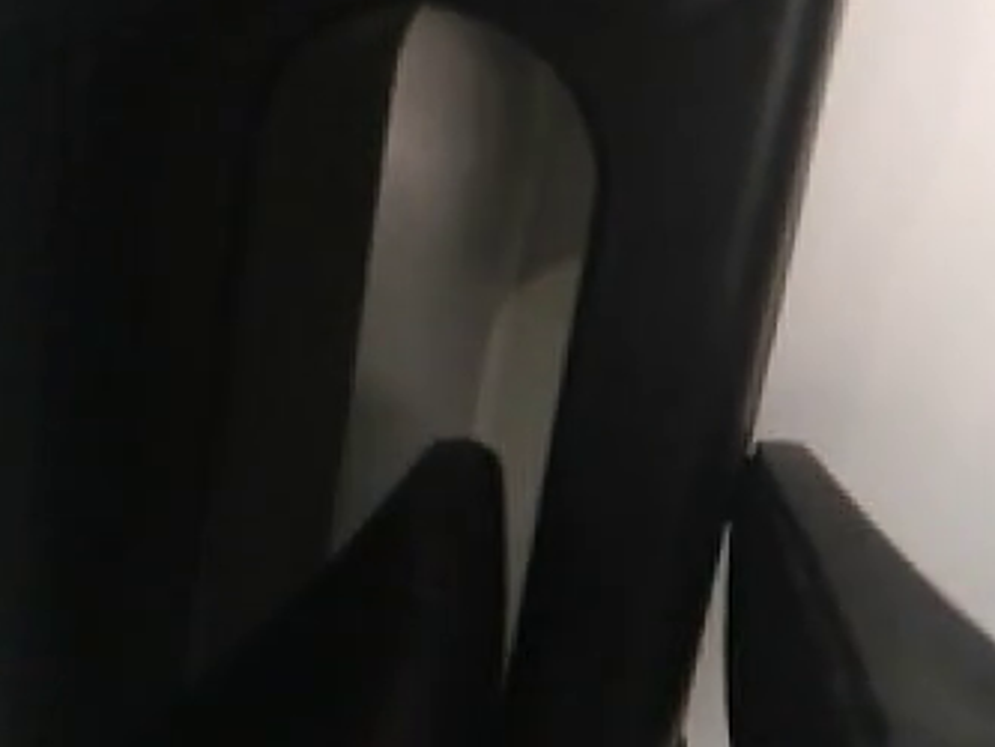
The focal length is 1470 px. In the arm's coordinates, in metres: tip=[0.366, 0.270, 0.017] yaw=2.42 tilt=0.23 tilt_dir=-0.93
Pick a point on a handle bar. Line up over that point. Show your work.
Handle bar: pixel (676, 279)
Spot straight below the gripper: (616, 630)
Error right in the image ~ 0.004 m
Error up in the image ~ 0.033 m
Image right, in the arm's axes = (cos(yaw), sin(yaw)) = (cos(2.42), sin(2.42)) = (-0.751, 0.661)
Image up, in the arm's axes = (-sin(yaw), cos(yaw)) = (-0.661, -0.751)
Move = error right * image right + error up * image up = 0.004 * (-0.751, 0.661) + 0.033 * (-0.661, -0.751) = (-0.025, -0.022) m
Target = tip + move = (0.366, 0.270) + (-0.025, -0.022) = (0.341, 0.248) m
Length of the move = sqrt((-0.025)**2 + (-0.022)**2) = 0.033 m
Lined up before the move (within 0.02 m)? 0.033 >= 0.02, so no
